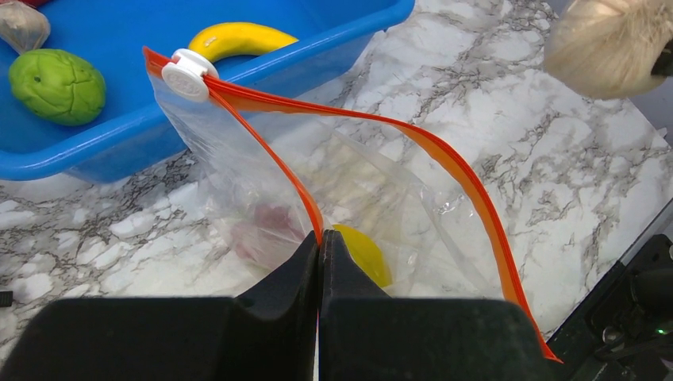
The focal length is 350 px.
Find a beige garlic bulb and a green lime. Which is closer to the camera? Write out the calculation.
Beige garlic bulb: pixel (610, 36), depth: about 12.1 cm
Green lime: pixel (57, 82), depth: about 29.2 cm
Compare the depths: 12.1 < 29.2
Answer: beige garlic bulb
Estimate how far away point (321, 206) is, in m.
0.387
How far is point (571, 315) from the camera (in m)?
0.421
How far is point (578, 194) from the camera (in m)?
0.481
